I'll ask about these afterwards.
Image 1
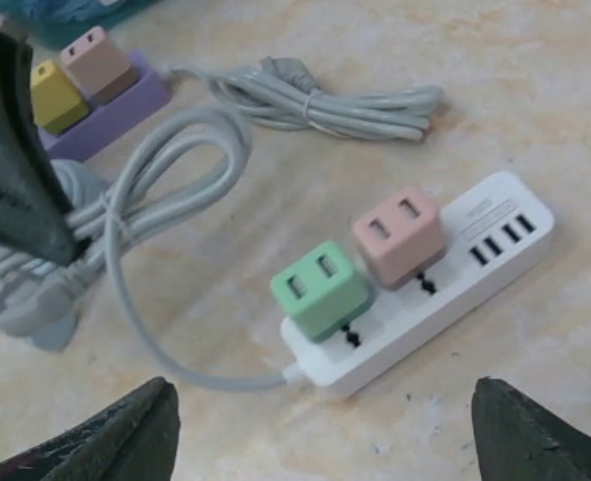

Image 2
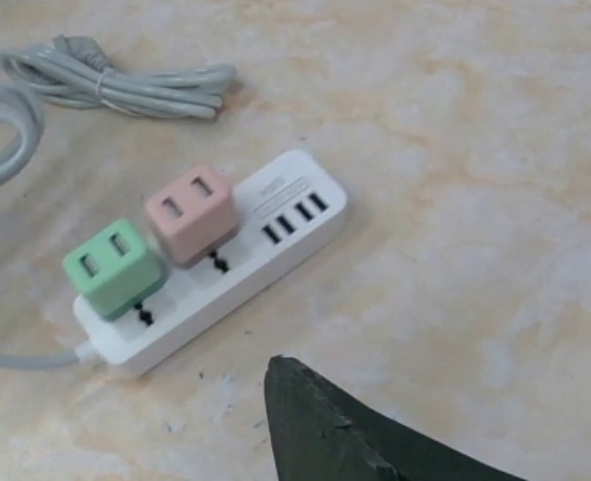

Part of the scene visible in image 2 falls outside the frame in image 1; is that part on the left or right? right
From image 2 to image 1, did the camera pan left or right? left
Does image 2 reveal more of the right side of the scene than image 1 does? yes
